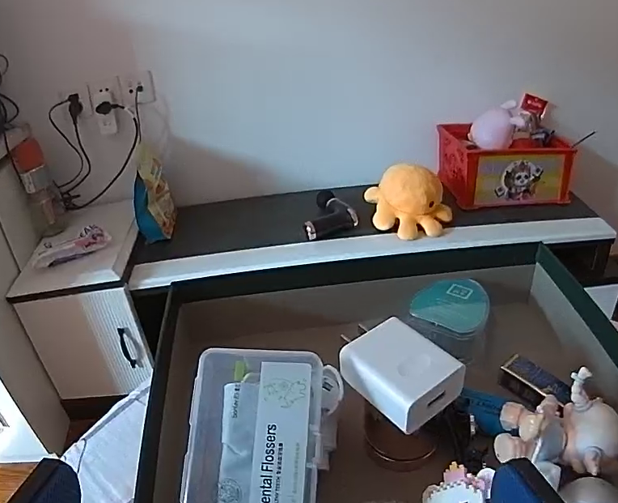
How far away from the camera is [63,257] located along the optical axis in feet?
3.46

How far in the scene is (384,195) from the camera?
3.669 feet

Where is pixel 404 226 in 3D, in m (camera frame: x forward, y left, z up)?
(1.091, -0.211, 0.058)

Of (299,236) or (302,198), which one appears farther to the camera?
(302,198)

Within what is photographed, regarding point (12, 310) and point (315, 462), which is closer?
point (315, 462)

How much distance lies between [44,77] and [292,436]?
1254 millimetres

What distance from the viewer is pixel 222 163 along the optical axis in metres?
1.30

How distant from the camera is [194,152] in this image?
127.4 centimetres

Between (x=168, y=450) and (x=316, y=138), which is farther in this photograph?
(x=316, y=138)

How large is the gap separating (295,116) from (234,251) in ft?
1.33

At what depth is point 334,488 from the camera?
247 millimetres

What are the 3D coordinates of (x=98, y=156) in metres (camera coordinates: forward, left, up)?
(1.218, 0.548, 0.262)

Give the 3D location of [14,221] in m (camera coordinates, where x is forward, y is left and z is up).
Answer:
(1.058, 0.706, 0.093)

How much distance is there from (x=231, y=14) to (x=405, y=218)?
642mm

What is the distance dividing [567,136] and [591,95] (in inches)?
6.24

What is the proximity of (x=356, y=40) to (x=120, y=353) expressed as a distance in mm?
956

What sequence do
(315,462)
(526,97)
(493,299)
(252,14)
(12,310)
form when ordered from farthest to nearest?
1. (526,97)
2. (252,14)
3. (12,310)
4. (493,299)
5. (315,462)

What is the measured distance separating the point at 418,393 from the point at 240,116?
113.4cm

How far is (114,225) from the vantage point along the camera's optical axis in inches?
45.31

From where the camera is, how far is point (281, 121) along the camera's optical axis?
1.26 meters

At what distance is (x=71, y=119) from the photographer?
1.16 m

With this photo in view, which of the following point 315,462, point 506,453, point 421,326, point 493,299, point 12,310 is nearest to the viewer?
point 315,462

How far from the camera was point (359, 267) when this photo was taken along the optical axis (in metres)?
0.35
